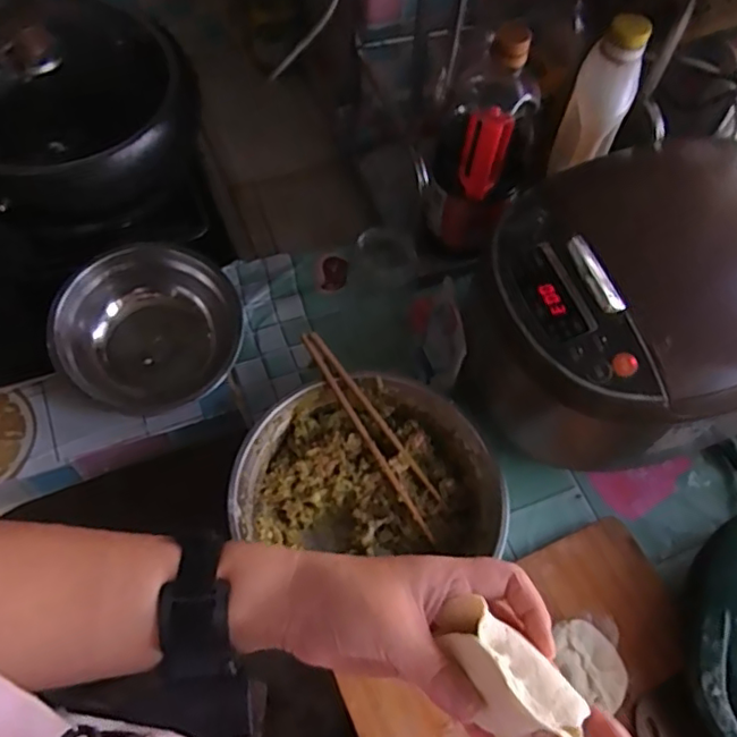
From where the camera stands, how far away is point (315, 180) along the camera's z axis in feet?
3.005

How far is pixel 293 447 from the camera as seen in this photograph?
63.8 centimetres

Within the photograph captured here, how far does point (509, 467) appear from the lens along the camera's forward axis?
0.703 m

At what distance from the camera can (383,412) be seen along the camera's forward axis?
0.676 metres

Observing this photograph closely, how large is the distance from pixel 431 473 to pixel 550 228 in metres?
0.263

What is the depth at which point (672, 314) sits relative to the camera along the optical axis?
0.550 meters

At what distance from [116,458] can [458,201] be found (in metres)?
0.484

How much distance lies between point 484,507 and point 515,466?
0.328 feet

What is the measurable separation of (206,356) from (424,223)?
0.318m

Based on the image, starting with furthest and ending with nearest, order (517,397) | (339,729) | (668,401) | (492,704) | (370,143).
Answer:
(339,729) > (370,143) > (517,397) > (668,401) > (492,704)

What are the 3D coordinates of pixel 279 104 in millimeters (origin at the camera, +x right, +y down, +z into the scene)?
(-134, -397, 975)

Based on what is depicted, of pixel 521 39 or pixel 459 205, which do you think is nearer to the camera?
pixel 521 39

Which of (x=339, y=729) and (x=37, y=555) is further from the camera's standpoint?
(x=339, y=729)

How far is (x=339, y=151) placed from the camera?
91.8 cm

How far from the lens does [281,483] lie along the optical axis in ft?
2.088

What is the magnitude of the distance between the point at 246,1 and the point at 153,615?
38.31 inches

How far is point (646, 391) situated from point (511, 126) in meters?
0.303

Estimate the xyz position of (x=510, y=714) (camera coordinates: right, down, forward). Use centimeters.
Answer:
(6.8, 16.6, 31.0)

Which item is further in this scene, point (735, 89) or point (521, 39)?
point (735, 89)

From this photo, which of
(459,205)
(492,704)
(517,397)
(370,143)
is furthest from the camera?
(370,143)

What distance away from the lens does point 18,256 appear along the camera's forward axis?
2.487 ft

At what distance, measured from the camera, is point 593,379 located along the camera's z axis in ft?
1.669

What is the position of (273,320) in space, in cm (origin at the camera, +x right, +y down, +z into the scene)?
(-11.5, -5.8, 78.5)
